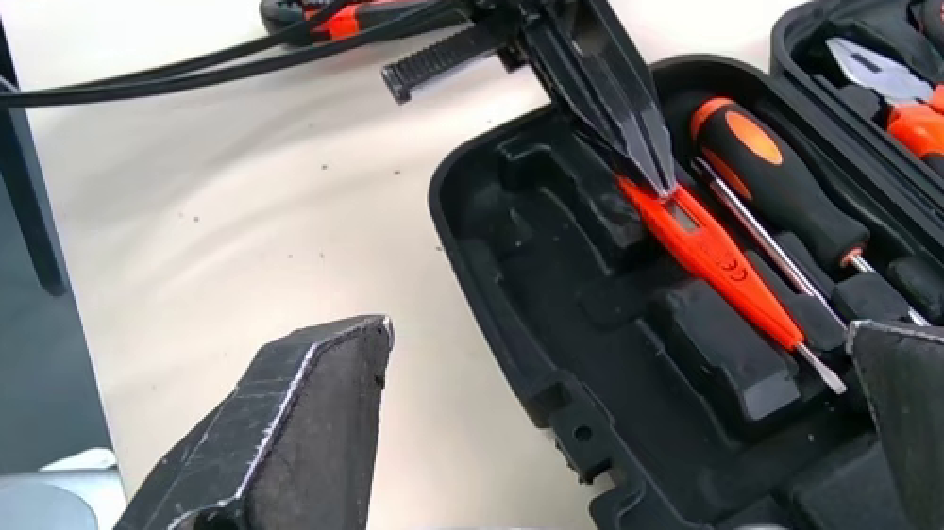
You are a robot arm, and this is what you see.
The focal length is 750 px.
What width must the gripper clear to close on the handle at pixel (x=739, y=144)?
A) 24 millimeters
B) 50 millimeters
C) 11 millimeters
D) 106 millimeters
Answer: A
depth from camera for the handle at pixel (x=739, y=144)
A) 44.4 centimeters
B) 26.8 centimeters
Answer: B
